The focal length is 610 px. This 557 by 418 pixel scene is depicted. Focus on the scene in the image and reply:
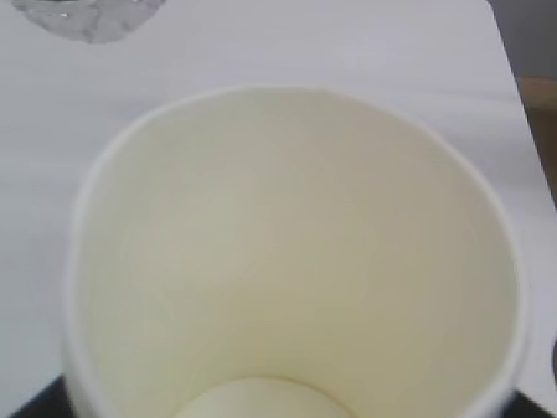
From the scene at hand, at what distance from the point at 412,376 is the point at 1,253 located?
245 millimetres

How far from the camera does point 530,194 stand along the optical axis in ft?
1.189

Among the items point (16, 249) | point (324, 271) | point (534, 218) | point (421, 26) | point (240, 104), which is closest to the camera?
point (240, 104)

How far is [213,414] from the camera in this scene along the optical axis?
0.144 metres

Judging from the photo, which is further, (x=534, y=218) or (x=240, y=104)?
(x=534, y=218)

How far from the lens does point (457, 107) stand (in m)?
0.435

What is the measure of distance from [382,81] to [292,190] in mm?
359

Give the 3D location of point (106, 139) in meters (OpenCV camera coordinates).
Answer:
(-0.108, -0.044, 0.382)

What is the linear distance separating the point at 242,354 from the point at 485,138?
0.308 metres

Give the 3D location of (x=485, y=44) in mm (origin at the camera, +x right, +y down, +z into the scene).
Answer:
(172, -137, 516)

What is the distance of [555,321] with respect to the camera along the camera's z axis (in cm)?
28.8

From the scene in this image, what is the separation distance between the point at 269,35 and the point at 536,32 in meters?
1.739

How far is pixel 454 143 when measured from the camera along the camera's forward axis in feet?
1.308

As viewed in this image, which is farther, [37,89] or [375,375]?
[37,89]

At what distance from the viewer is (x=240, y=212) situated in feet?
0.398

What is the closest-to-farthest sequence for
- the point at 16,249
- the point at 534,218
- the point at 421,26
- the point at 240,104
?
1. the point at 240,104
2. the point at 16,249
3. the point at 534,218
4. the point at 421,26

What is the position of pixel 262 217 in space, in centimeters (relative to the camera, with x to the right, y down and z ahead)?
(-0.3, 0.2, 12.4)

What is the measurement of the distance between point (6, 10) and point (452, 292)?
0.529 meters

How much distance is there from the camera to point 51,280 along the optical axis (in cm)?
28.8

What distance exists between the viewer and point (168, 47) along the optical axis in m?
0.485

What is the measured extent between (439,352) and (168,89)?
36.2cm

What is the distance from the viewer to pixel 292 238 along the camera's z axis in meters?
0.128

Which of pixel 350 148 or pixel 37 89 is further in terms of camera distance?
pixel 37 89
